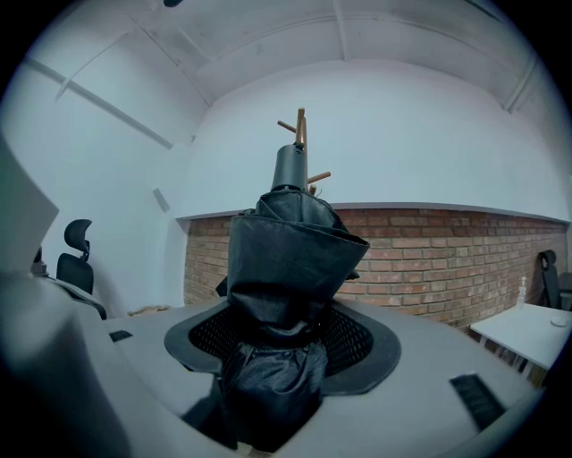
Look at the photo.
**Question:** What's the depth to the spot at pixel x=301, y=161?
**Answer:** Around 4.9 in

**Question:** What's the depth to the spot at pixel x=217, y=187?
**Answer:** Around 34.2 in

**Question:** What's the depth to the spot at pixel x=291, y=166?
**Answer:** Around 4.7 in

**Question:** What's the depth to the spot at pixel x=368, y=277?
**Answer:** Around 23.2 in

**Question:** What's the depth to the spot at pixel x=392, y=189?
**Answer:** Around 20.2 in

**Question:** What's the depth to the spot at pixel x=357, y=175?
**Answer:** Around 22.8 in

